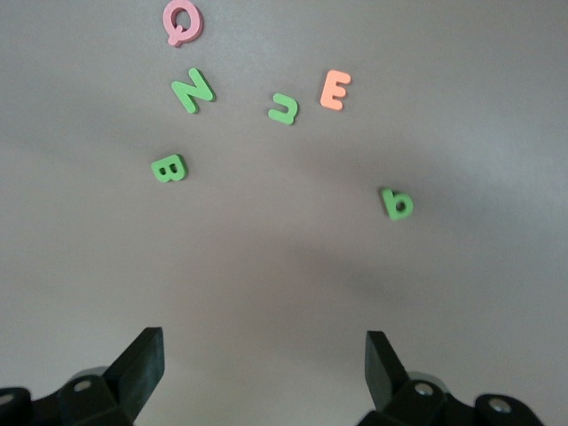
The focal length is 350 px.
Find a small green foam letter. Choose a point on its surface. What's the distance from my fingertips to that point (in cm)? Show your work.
Where the fingertips would meet: at (265, 346), depth ≈ 16.4 cm
Small green foam letter: at (169, 169), depth ≈ 35.0 cm
Ahead = object depth − fingertip depth = 35.0 − 16.4 = 18.6 cm
Right of the fingertips ≈ -11.0 cm
Down from the fingertips ≈ -11.1 cm
Total distance = √(ahead² + right² + down²) = √(18.6² + (-11.0)² + (-11.1)²) = 24.3 cm
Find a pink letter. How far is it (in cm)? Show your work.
Position in the image: (180, 35)
Edges: (164, 26), (201, 17)
Span in the image = √((201 − 164)² + (26 − 17)²) = 38 px
True span ≈ 3.5 cm
Distance = focal length × true span / span in the image = 350 × 3.5 / 38 = 32.2 cm
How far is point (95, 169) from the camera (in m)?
0.364
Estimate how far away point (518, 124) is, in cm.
31.7
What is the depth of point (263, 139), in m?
0.340
